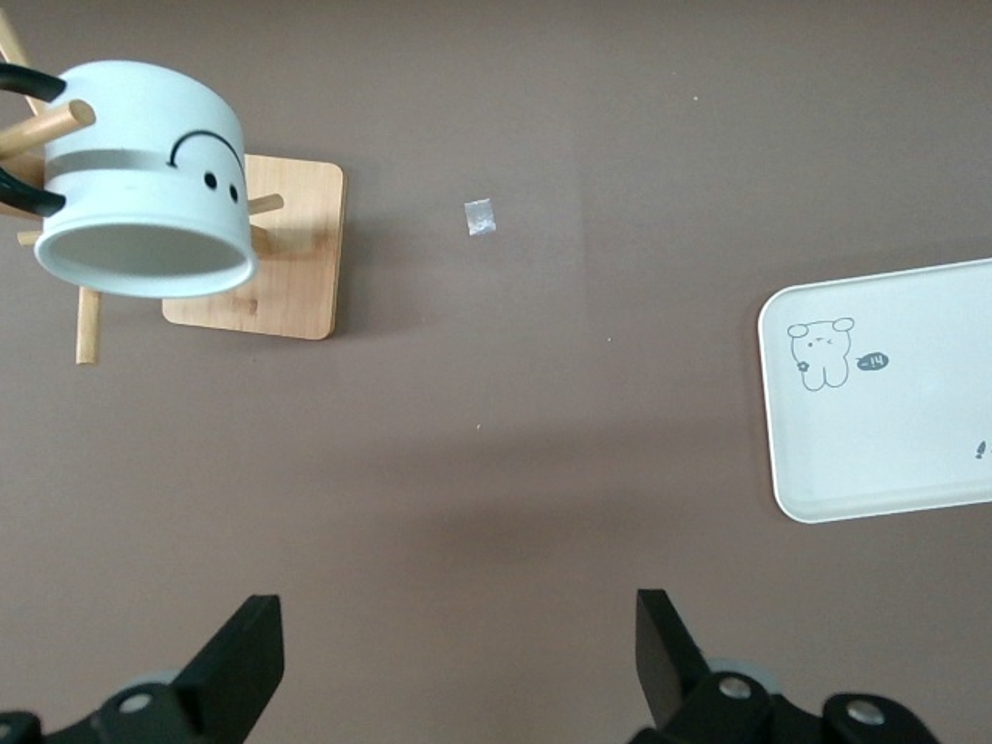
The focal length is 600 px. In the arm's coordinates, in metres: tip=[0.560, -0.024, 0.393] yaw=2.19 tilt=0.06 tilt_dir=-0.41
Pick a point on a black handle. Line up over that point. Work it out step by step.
Black handle: pixel (33, 200)
Going straight down, the gripper lands at: (513, 394)
Error right in the image ≈ -0.185 m
Error up in the image ≈ 0.128 m
Image right, in the arm's axes = (cos(yaw), sin(yaw)) = (cos(2.19), sin(2.19)) = (-0.580, 0.814)
Image up, in the arm's axes = (-sin(yaw), cos(yaw)) = (-0.814, -0.580)
Move = error right × image right + error up × image up = -0.185 × (-0.580, 0.814) + 0.128 × (-0.814, -0.580) = (0.003, -0.225) m
Goal = tip + move = (0.560, -0.024) + (0.003, -0.225) = (0.563, -0.249) m
Length of the move = √(0.003² + (-0.225)²) = 0.225 m
Lined up to begin with (within 0.02 m)? 0.225 ≥ 0.02, so no
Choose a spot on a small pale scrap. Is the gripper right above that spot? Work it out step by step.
Small pale scrap: pixel (481, 217)
Going straight down, the gripper lands at: (513, 394)
Error right in the image ≈ -0.027 m
Error up in the image ≈ 0.160 m
Image right, in the arm's axes = (cos(yaw), sin(yaw)) = (cos(2.19), sin(2.19)) = (-0.580, 0.814)
Image up, in the arm's axes = (-sin(yaw), cos(yaw)) = (-0.814, -0.580)
Move = error right × image right + error up × image up = -0.027 × (-0.580, 0.814) + 0.160 × (-0.814, -0.580) = (-0.115, -0.115) m
Goal = tip + move = (0.560, -0.024) + (-0.115, -0.115) = (0.445, -0.139) m
Length of the move = √((-0.115)² + (-0.115)²) = 0.163 m
Lined up (within 0.02 m)? 0.163 ≥ 0.02, so no
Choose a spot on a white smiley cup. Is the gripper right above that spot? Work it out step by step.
White smiley cup: pixel (143, 202)
Going straight down, the gripper lands at: (513, 394)
Error right in the image ≈ -0.148 m
Error up in the image ≈ 0.129 m
Image right, in the arm's axes = (cos(yaw), sin(yaw)) = (cos(2.19), sin(2.19)) = (-0.580, 0.814)
Image up, in the arm's axes = (-sin(yaw), cos(yaw)) = (-0.814, -0.580)
Move = error right × image right + error up × image up = -0.148 × (-0.580, 0.814) + 0.129 × (-0.814, -0.580) = (-0.019, -0.195) m
Goal = tip + move = (0.560, -0.024) + (-0.019, -0.195) = (0.541, -0.219) m
Length of the move = √((-0.019)² + (-0.195)²) = 0.196 m
Lined up (within 0.02 m)? 0.196 ≥ 0.02, so no
